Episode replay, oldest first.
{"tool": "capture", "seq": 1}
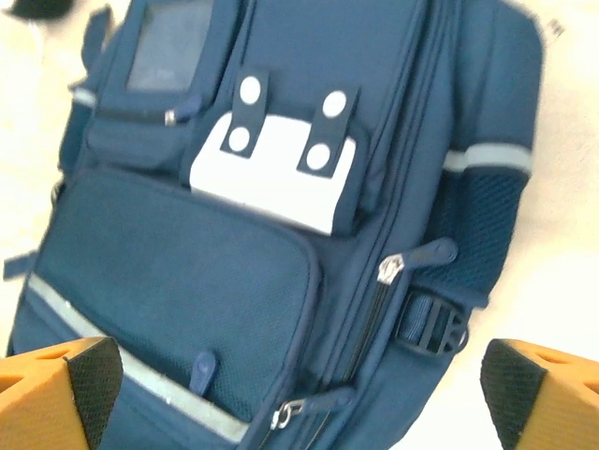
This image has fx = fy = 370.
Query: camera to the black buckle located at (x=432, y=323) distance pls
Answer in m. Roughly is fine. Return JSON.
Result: {"answer_m": 0.19}
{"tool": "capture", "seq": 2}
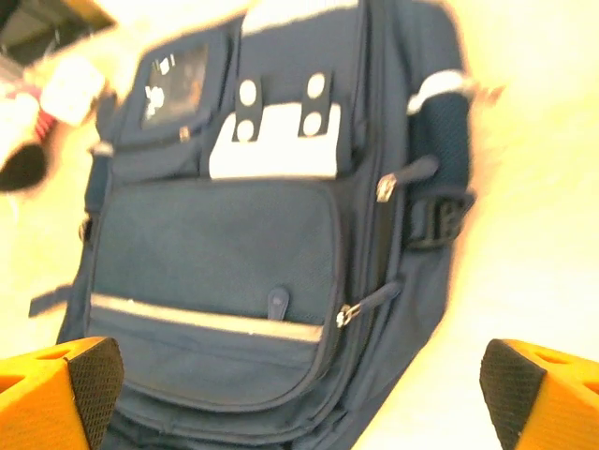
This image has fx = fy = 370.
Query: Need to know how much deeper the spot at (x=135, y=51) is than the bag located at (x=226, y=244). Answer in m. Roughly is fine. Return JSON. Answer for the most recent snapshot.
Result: {"answer_m": 0.29}
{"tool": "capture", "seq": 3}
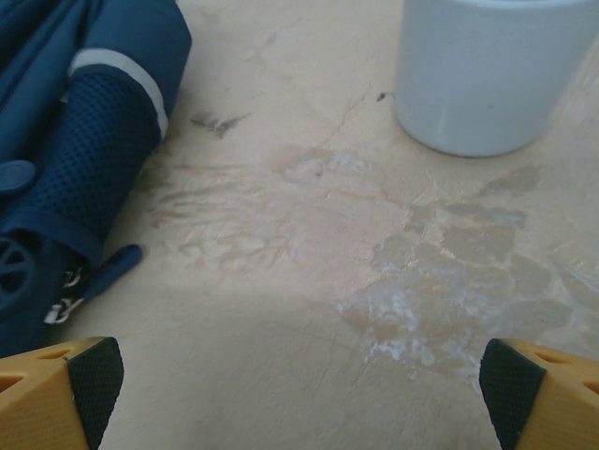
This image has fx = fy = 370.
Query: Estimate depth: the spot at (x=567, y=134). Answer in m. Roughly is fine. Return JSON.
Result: {"answer_m": 0.18}
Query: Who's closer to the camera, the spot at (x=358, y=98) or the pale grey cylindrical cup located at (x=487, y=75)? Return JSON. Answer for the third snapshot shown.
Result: {"answer": "pale grey cylindrical cup located at (x=487, y=75)"}
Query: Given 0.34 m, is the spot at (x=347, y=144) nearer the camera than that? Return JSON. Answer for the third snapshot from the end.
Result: {"answer": true}
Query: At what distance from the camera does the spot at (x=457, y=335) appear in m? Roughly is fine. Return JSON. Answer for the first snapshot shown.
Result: {"answer_m": 0.19}
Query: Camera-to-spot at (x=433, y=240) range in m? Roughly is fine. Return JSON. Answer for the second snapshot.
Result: {"answer_m": 0.24}
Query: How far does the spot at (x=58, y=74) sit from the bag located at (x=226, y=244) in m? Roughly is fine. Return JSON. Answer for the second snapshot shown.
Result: {"answer_m": 0.49}
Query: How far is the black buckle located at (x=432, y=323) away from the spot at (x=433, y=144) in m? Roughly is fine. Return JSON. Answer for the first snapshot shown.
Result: {"answer_m": 0.10}
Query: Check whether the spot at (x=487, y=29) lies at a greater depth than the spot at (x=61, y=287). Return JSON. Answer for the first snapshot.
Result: {"answer": false}
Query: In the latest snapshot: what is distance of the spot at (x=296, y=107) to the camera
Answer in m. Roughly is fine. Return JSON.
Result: {"answer_m": 0.22}
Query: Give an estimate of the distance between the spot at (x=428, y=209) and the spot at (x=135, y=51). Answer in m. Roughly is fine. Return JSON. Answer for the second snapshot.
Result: {"answer_m": 0.53}
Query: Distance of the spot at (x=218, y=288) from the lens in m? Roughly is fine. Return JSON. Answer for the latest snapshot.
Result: {"answer_m": 0.15}
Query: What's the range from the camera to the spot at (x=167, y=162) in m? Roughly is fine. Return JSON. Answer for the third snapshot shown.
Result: {"answer_m": 0.20}
